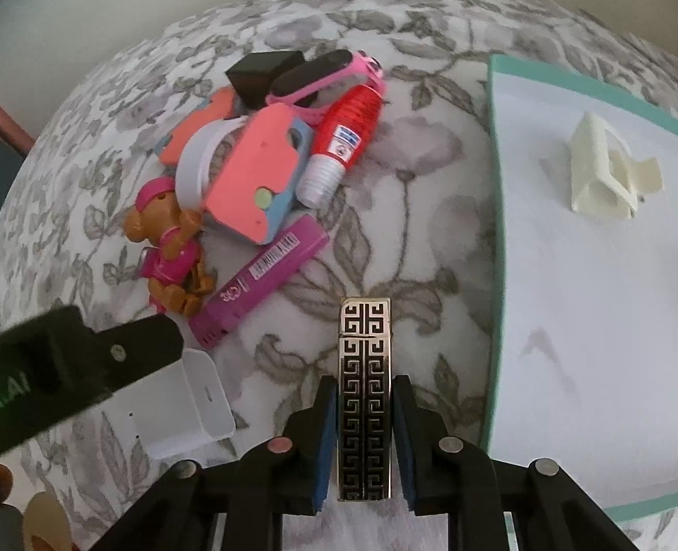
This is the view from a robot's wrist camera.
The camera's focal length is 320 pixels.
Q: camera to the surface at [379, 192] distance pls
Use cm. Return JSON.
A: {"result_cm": 15.2}
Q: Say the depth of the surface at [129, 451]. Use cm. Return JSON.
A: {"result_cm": 13.5}
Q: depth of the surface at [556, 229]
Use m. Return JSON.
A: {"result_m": 0.124}
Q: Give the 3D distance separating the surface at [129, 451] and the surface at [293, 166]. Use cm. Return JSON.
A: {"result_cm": 18.4}
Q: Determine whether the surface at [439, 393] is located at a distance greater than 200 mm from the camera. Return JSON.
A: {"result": false}
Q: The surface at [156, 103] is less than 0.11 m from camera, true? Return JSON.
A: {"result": false}
